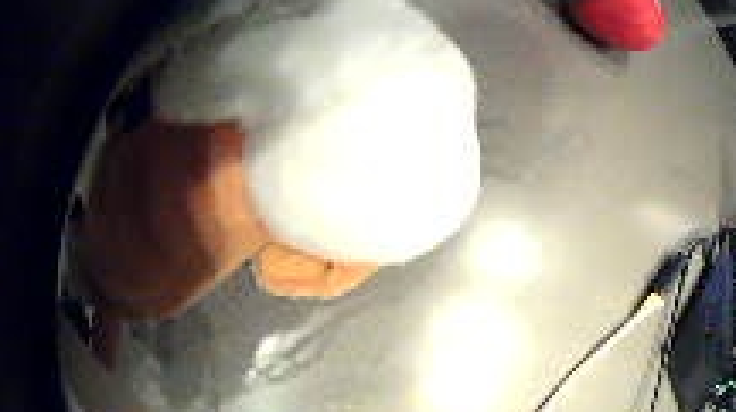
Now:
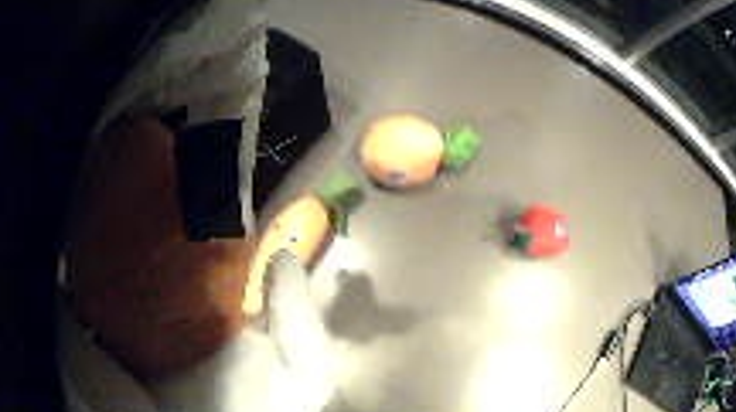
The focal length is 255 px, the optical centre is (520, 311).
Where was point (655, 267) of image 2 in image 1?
[721, 200]
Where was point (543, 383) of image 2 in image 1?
[543, 306]
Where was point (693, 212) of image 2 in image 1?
out of view
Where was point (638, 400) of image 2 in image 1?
[666, 382]
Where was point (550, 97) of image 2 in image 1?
out of view
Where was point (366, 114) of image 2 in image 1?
out of view
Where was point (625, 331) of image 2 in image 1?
[686, 266]
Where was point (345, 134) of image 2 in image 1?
out of view
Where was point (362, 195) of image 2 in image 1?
out of view
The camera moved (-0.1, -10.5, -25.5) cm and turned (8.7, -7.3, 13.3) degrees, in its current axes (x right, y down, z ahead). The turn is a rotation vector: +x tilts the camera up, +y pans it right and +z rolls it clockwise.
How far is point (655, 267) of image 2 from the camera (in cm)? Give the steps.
In image 1: (721, 200)
Lens distortion: too large to triangulate
Depth ≈ 57.4 cm
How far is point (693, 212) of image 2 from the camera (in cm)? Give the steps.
In image 1: out of view, so can't triangulate
Depth ≈ 68.6 cm
